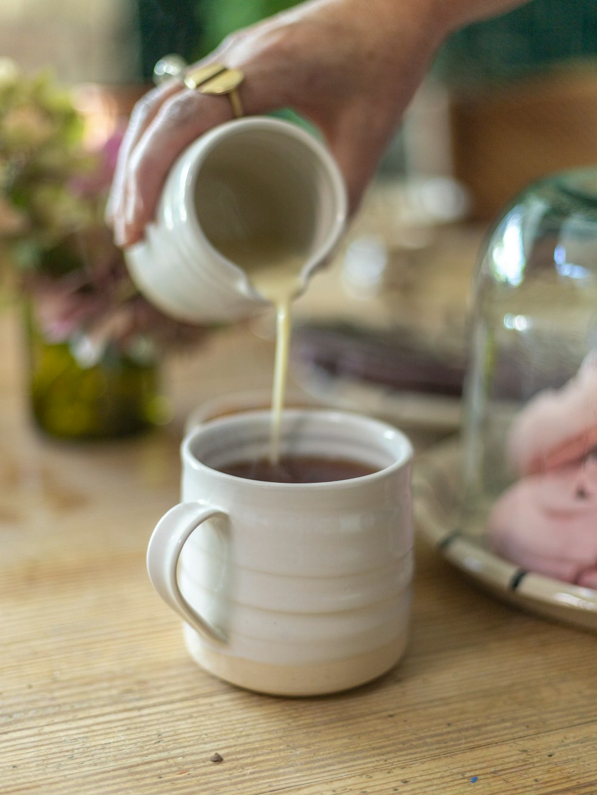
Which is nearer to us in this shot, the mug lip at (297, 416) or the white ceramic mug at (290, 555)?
The closer one is the white ceramic mug.
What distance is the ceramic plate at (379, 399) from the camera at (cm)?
66.6 cm.
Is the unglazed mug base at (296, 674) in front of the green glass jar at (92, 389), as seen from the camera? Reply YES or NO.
YES.
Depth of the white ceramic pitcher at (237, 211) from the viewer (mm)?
555 mm, roughly.
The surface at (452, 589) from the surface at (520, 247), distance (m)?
Around 0.152 m.
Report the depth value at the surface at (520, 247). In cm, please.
56.0 cm, roughly.
